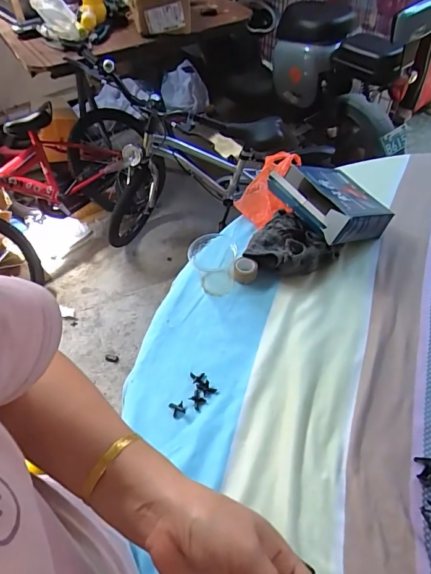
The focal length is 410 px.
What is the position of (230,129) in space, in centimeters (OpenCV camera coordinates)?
(5.6, -57.8, 149.5)

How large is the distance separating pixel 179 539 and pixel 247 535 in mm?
40

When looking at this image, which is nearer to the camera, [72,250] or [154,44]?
[154,44]

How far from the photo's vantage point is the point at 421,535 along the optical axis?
1.389ft

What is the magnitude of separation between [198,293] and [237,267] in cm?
7.4

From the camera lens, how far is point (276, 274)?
0.644 metres

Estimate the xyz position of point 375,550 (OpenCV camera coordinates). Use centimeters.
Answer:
(16.3, 26.9, 41.5)

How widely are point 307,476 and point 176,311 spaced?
289 millimetres

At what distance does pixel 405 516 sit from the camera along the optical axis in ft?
1.428

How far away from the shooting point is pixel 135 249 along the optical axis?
2.028 meters

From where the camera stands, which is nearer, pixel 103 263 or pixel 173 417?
pixel 173 417

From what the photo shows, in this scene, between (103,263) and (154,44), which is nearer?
(154,44)

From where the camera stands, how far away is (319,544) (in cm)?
41.8

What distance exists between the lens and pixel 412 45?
1646 millimetres

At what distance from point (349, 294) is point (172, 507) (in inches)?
17.94

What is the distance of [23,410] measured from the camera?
0.971 ft

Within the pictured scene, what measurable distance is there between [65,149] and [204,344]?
1.699 metres

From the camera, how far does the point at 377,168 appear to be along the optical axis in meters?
0.836

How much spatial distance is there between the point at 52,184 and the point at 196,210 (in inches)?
26.93

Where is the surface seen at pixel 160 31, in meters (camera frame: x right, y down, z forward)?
(-0.205, -0.962, 1.527)

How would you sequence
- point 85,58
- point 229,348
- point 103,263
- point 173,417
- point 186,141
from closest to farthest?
1. point 173,417
2. point 229,348
3. point 85,58
4. point 186,141
5. point 103,263

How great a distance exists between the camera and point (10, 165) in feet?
5.545

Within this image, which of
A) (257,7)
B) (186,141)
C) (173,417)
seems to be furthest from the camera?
(257,7)
